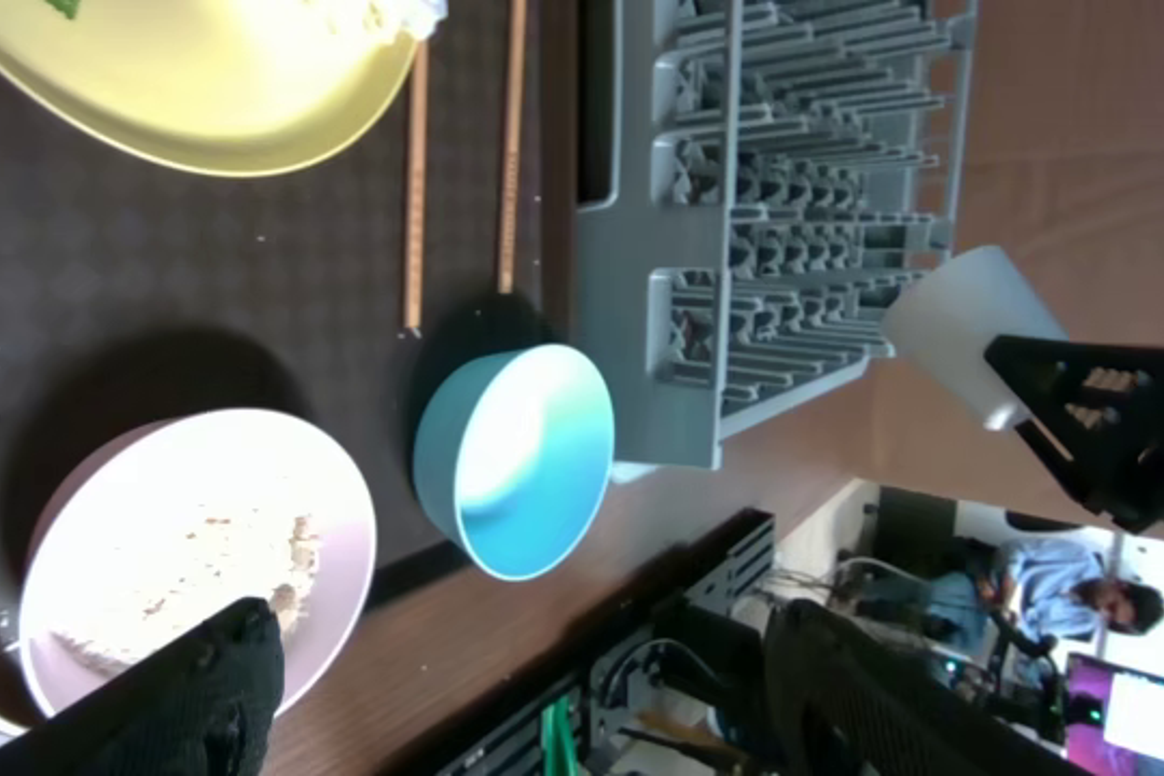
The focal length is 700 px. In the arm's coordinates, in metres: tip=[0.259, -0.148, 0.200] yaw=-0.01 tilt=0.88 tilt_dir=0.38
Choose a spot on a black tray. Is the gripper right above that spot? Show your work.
Black tray: at (145, 292)
Going straight down, the gripper lands at: (58, 421)
Error right in the picture ~ 0.031 m
Error up in the picture ~ 0.042 m
Picture right, in the arm's axes = (cos(yaw), sin(yaw)) = (cos(-0.01), sin(-0.01)) = (1.000, -0.010)
Picture up, in the arm's axes = (-sin(yaw), cos(yaw)) = (0.010, 1.000)
Move = error right * picture right + error up * picture up = 0.031 * (1.000, -0.010) + 0.042 * (0.010, 1.000) = (0.031, 0.042) m
Goal = tip + move = (0.259, -0.148) + (0.031, 0.042) = (0.290, -0.106) m
Distance to move = sqrt(0.031**2 + 0.042**2) = 0.052 m
Lined up (within 0.02 m)? 0.052 >= 0.02, so no
